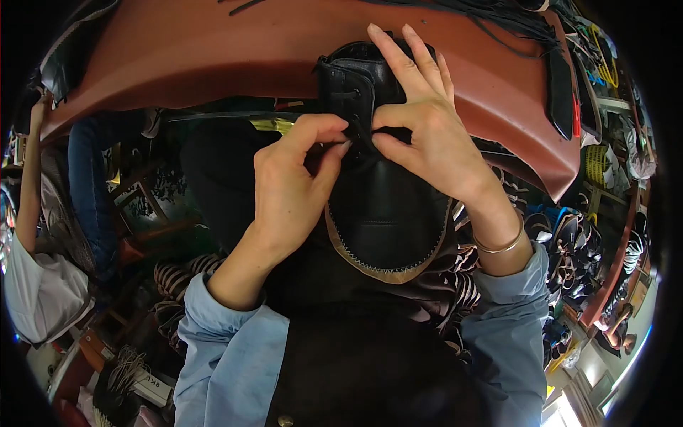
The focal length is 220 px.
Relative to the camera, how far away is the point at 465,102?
19.1 cm

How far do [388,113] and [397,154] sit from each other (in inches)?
1.32

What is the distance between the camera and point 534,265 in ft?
0.49

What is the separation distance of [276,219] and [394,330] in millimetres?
230

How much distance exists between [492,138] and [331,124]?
324 mm

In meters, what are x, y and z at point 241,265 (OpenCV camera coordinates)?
(-0.082, 0.036, 0.187)

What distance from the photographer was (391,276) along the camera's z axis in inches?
9.43

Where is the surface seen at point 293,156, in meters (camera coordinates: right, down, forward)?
(-0.024, -0.045, 0.135)

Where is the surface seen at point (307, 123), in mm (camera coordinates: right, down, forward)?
(-15, -68, 135)

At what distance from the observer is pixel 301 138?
13.5 cm

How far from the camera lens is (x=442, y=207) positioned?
23.4 cm

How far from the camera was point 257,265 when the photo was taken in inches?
7.07

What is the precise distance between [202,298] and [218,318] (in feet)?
0.10

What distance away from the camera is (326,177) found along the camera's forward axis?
16.7 cm

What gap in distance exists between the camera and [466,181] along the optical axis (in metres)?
0.14

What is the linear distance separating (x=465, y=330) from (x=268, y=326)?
0.782 feet

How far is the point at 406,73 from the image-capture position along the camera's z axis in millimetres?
127

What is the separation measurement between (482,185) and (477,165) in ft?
0.05
